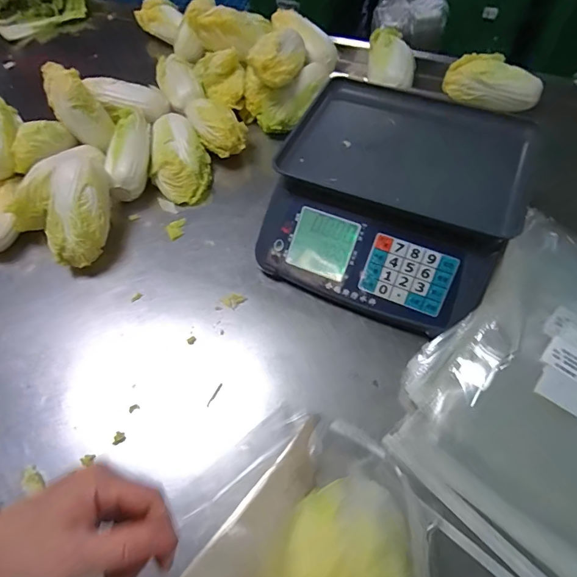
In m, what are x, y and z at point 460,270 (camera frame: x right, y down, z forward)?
(0.226, -0.024, 0.520)

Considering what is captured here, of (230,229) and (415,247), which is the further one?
(230,229)

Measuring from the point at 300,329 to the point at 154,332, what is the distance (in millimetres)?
214

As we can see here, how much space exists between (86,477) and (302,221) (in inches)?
16.47

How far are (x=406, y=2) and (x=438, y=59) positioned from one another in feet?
3.69

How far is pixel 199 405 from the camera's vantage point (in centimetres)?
52.1

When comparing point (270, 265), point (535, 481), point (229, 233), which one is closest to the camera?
point (535, 481)

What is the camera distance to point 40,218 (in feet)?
2.13

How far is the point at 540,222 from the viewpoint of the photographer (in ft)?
1.96

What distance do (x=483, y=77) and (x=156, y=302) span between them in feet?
2.43

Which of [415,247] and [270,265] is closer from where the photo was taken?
[415,247]

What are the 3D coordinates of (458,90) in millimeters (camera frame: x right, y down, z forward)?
(342, -398, 797)

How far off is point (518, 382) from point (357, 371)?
202mm

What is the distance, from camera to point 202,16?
2.604 feet

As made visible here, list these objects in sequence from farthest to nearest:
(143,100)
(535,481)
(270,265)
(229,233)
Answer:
(143,100)
(229,233)
(270,265)
(535,481)

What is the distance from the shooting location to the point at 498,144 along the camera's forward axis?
596 millimetres

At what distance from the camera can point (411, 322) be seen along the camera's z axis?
0.55m

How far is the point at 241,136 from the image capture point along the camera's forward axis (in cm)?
74.5

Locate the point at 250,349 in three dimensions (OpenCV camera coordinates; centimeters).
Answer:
(-5.4, 8.6, 56.1)

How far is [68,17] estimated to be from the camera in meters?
1.05

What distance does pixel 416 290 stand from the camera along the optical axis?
537mm

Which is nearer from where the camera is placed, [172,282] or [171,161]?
[172,282]

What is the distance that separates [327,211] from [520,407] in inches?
13.89
